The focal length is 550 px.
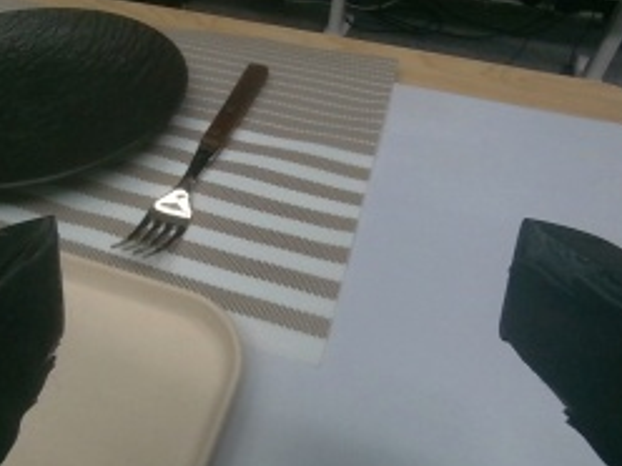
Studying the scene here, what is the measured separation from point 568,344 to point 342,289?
0.18 metres

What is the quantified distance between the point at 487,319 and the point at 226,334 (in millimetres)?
122

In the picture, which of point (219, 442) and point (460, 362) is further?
point (460, 362)

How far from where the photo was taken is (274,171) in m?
0.32

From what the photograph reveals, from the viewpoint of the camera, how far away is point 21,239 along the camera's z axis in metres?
0.08

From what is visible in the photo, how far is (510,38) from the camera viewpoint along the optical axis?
187.0 cm

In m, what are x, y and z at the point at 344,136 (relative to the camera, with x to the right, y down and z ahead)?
(0.020, -0.061, 0.351)

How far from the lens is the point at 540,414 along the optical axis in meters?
0.24

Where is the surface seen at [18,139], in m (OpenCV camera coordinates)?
(-0.174, -0.056, 0.302)

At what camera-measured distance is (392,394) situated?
0.23 meters

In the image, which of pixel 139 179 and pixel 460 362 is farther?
pixel 139 179

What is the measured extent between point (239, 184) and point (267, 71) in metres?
0.11

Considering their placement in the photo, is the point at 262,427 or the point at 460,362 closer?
the point at 262,427

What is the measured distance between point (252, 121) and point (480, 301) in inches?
7.00

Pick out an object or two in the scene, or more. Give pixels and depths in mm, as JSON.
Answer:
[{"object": "fork", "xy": [199, 164], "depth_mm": 310}, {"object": "round black plate", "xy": [16, 93], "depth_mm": 334}, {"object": "striped placemat", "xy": [299, 186], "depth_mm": 314}]

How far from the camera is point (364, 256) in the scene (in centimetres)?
28.3

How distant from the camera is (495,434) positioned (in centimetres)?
22.7

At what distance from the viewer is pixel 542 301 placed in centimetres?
9.0
